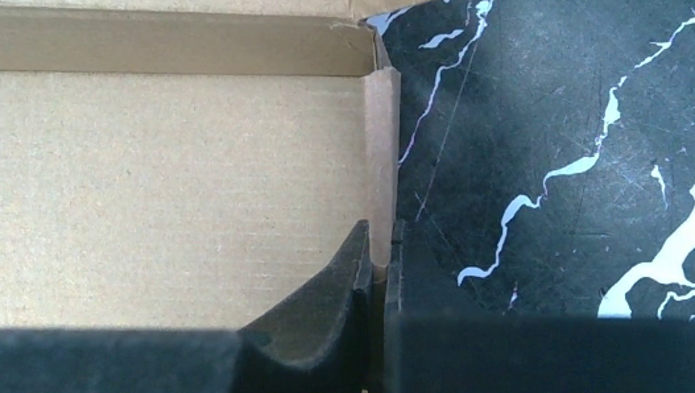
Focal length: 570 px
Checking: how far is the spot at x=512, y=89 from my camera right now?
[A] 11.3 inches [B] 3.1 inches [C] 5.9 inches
C
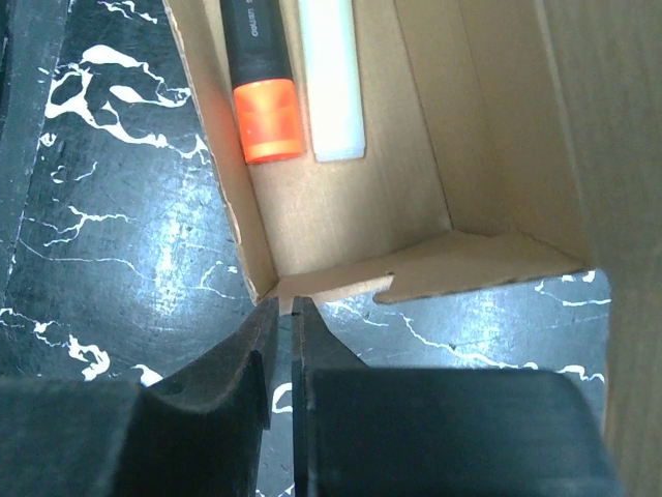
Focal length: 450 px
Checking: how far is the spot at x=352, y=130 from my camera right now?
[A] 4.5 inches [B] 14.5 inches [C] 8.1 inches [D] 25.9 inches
C
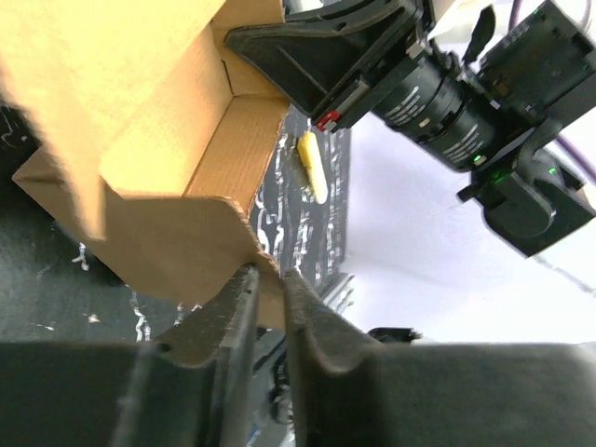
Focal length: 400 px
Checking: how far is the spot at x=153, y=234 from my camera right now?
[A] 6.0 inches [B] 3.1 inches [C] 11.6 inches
A
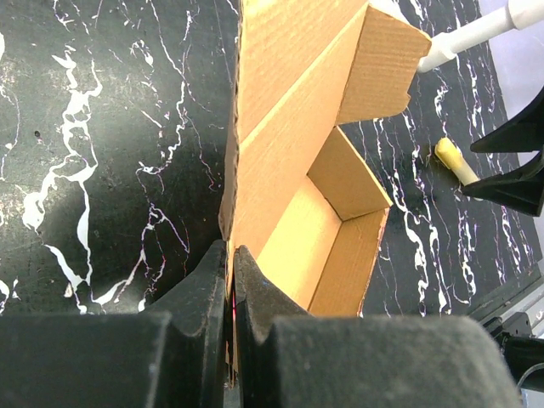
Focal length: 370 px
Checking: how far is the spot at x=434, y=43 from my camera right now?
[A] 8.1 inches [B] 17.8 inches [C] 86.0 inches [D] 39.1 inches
B
